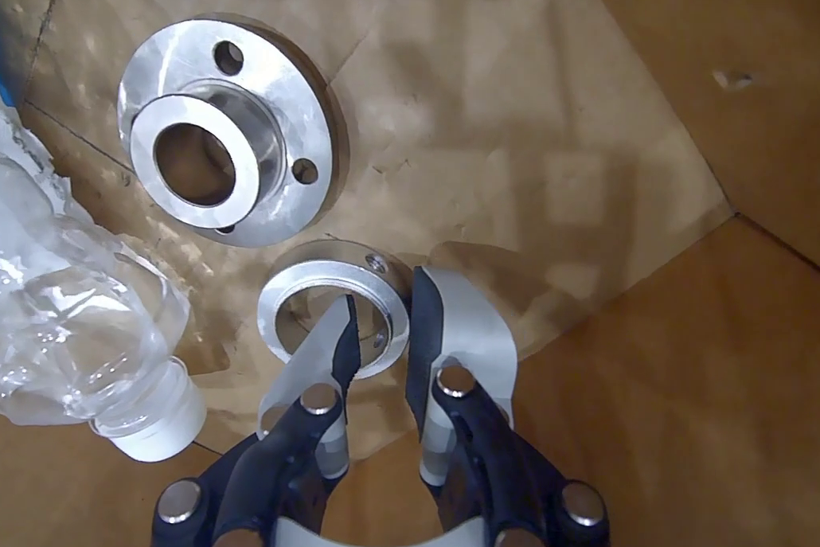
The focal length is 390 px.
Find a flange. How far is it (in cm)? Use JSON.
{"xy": [223, 110], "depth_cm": 8.9}
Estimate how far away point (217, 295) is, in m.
0.139
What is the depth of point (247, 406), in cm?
17.3
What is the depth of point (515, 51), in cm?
9.8
